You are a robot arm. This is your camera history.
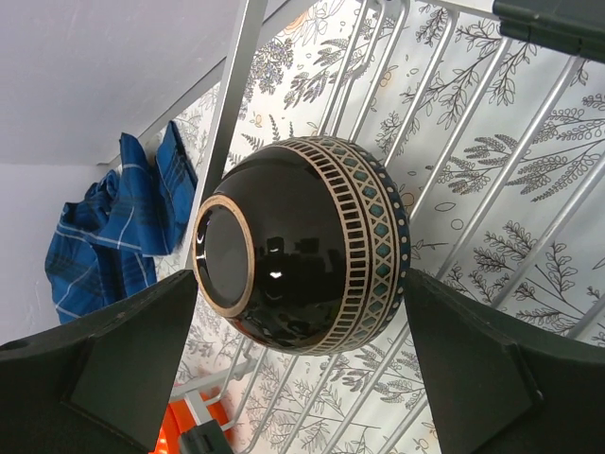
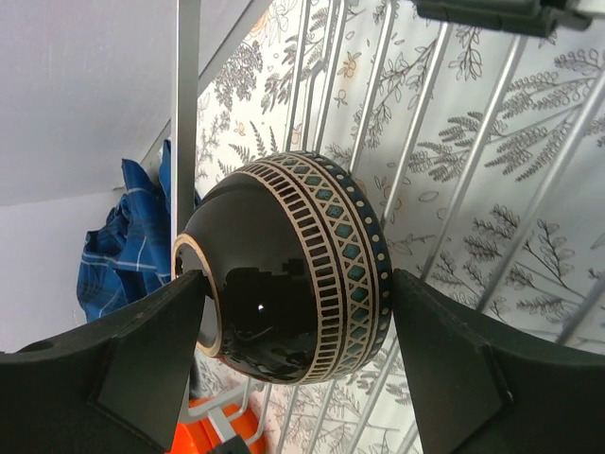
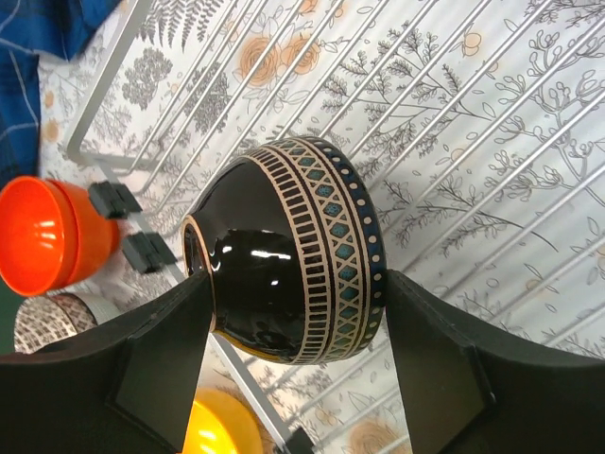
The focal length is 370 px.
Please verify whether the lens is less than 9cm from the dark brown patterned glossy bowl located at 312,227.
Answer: no
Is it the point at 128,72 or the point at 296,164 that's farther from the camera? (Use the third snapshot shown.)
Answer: Between the point at 128,72 and the point at 296,164, the one lying at greater depth is the point at 128,72.
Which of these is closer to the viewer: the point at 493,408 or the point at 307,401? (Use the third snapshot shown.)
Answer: Between the point at 493,408 and the point at 307,401, the one that comes first in depth is the point at 493,408.
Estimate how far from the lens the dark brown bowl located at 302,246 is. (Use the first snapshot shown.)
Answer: The picture puts the dark brown bowl located at 302,246 at a depth of 13.9cm.
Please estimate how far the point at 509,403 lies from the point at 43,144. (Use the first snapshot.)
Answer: The estimated distance from the point at 43,144 to the point at 509,403 is 66.6cm.
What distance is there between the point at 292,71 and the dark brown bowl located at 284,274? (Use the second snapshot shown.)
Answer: The straight-line distance between the point at 292,71 and the dark brown bowl located at 284,274 is 16.6cm.
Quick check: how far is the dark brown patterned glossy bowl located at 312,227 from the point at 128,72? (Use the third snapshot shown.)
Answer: The distance from the dark brown patterned glossy bowl located at 312,227 to the point at 128,72 is 34.8cm.
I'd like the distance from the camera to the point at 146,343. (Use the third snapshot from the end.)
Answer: Along the camera's viewing axis, the point at 146,343 is 10.2cm out.
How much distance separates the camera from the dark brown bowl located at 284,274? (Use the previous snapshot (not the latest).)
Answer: The dark brown bowl located at 284,274 sits 12.8cm from the camera.
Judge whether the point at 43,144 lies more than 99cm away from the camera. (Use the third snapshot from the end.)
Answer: no
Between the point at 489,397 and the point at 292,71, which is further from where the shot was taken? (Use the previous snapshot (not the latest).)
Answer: Looking at the point at 292,71 and the point at 489,397, the one further back is the point at 292,71.
